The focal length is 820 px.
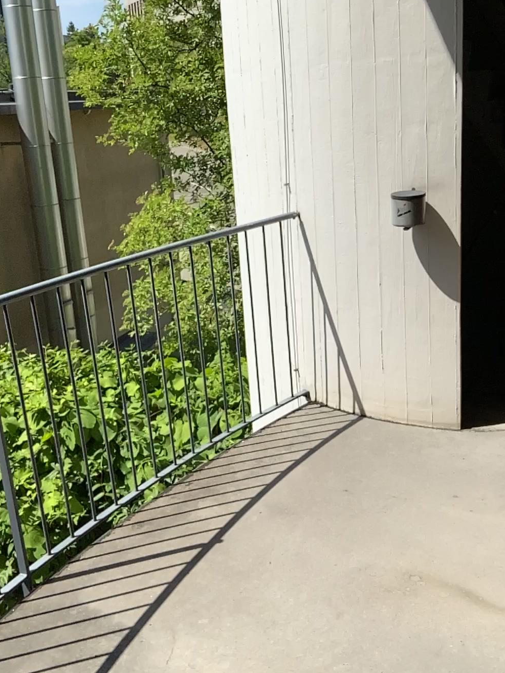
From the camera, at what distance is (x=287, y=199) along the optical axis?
4191 mm

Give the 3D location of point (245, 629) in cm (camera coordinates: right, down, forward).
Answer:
(-2, 91, 258)

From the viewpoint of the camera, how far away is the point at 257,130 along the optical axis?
4308 millimetres

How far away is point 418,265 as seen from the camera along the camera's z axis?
148 inches

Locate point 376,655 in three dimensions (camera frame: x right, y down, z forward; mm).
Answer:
(364, 937, 2414)

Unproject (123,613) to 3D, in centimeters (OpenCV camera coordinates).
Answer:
(-42, 90, 270)

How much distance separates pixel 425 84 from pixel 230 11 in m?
1.27

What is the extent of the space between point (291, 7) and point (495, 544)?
257 cm

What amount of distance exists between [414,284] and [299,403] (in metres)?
0.97

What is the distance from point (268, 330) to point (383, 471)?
1112mm

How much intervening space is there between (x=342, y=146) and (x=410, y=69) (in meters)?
0.49

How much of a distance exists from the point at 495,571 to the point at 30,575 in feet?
5.24

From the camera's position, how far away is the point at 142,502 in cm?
337

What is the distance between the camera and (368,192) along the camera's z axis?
3802 millimetres

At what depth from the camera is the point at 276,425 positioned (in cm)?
408

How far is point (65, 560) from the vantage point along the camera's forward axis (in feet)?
9.78

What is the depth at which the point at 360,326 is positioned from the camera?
13.1 feet

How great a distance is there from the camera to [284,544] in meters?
3.03
